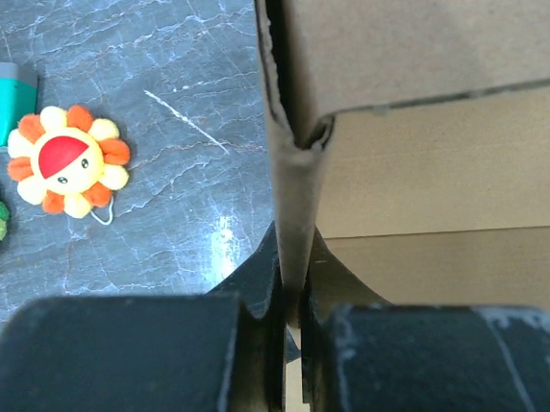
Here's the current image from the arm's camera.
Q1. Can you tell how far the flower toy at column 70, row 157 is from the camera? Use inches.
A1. 8.5

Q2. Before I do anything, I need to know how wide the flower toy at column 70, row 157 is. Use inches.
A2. 2.6

